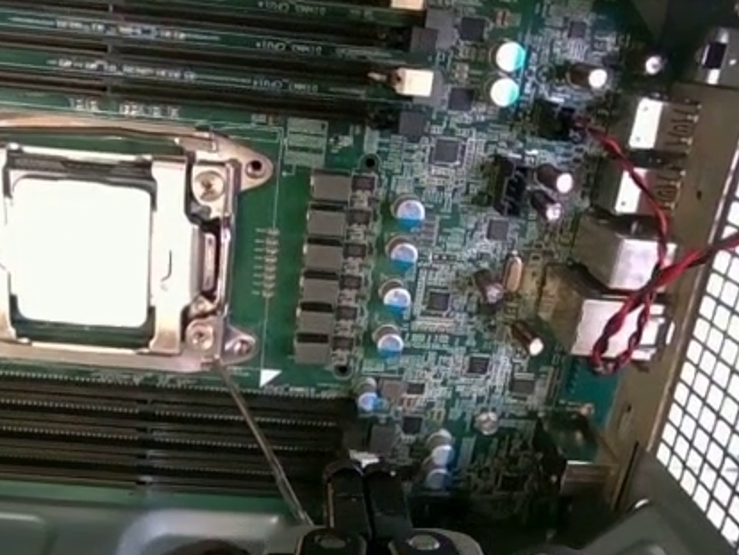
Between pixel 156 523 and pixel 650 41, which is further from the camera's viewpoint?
pixel 156 523

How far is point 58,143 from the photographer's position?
0.607 ft

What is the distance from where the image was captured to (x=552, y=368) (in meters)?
0.233

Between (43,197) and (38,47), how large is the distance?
1.57 inches

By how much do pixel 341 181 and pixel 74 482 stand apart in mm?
133

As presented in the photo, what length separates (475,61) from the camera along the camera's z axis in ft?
0.641

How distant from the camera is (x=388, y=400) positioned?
22.9 centimetres

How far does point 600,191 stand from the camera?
0.207 meters

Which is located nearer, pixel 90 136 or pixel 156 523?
pixel 90 136

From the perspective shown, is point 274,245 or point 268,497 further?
point 268,497

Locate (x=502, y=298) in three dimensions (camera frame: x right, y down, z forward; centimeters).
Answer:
(4.1, 0.7, 22.1)

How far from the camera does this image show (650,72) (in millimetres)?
191

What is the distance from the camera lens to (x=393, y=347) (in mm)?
213

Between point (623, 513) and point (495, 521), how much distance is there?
0.051m

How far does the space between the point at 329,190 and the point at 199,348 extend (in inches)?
2.45

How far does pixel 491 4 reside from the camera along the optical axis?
19.1 centimetres

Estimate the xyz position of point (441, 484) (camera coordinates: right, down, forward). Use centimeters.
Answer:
(2.3, 6.8, 23.5)

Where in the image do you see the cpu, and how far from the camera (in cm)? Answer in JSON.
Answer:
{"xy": [86, 252], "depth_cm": 19.2}

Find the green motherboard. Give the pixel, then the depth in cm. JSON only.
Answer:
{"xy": [484, 284], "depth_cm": 20.9}
